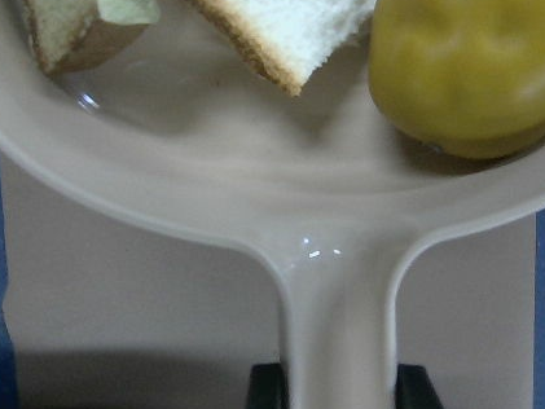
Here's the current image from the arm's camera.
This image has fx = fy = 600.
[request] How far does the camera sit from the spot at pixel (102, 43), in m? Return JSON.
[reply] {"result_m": 0.173}
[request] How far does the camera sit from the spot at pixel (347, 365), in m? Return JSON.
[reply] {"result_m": 0.145}
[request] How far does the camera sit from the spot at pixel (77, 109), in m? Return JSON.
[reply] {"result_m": 0.184}
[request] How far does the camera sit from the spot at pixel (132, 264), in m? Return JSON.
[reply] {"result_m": 0.260}
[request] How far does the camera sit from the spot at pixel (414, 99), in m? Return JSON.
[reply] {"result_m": 0.162}
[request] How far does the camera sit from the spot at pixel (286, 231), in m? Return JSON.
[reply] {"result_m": 0.153}
